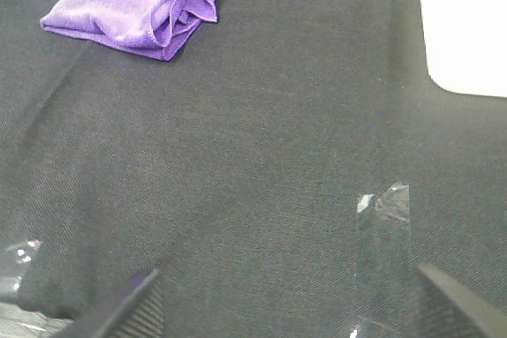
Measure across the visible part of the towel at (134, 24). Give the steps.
True size ≈ 17.8 cm
Endpoints: (41, 24), (200, 24)
Size in the image = 200 - 41 = 159 px
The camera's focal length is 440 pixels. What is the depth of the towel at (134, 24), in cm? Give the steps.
Depth = focal length · true size / size in the image = 440 · 17.8 / 159 = 49.3 cm
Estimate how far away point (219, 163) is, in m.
0.406
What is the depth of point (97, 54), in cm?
48.8
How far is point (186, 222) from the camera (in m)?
0.372
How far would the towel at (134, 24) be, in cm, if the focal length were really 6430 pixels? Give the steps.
Depth = focal length · true size / size in the image = 6430 · 17.8 / 159 = 719.8 cm
